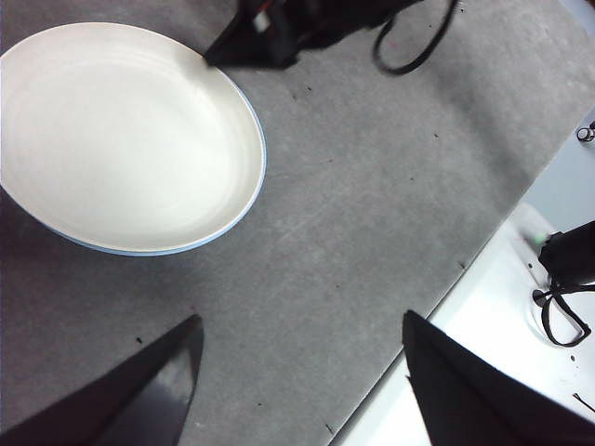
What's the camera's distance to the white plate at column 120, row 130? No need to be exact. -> 32 cm
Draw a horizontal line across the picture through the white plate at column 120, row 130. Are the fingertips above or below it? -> Below
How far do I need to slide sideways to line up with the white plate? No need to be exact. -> Left: 14 cm
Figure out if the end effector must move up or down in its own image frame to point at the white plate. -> Up
